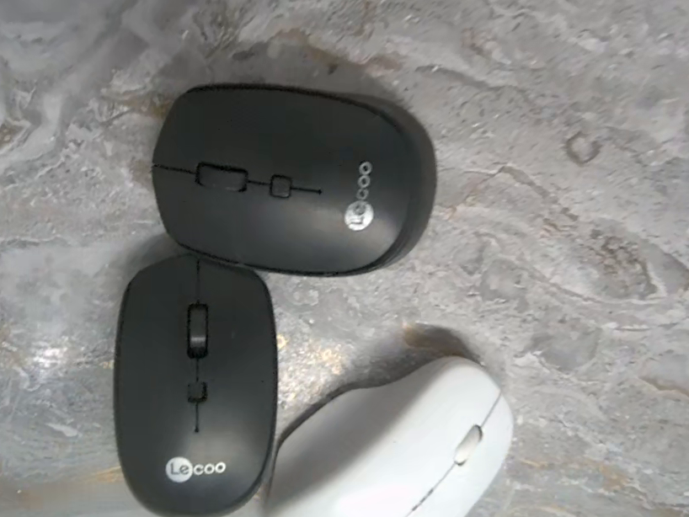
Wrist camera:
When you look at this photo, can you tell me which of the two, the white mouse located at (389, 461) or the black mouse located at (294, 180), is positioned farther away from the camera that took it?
That's the white mouse.
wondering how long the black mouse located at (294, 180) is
Looks like 9.4 centimetres.
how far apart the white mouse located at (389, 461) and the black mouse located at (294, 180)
About 10.3 centimetres.
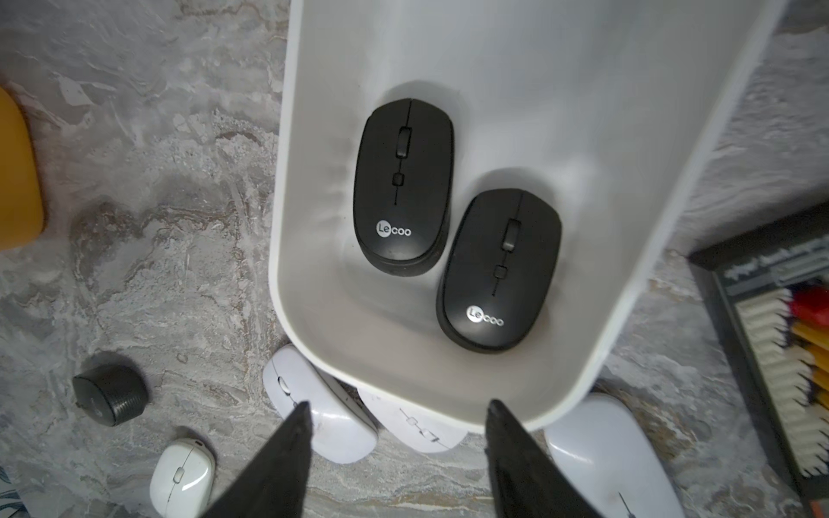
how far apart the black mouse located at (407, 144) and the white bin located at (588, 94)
About 10.4 centimetres.
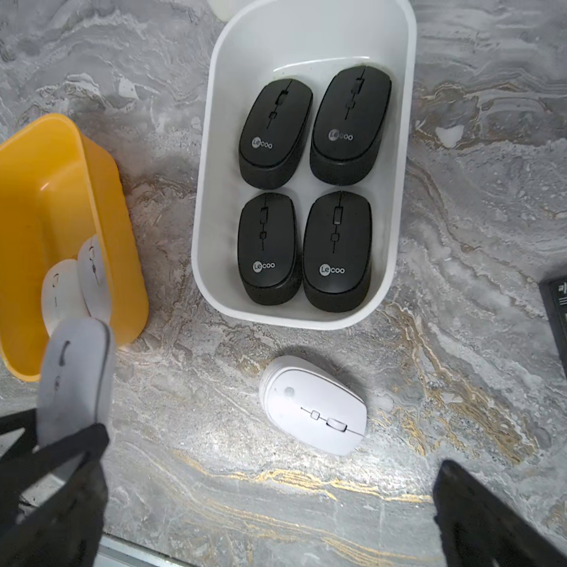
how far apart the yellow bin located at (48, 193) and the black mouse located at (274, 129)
About 31.4 centimetres.
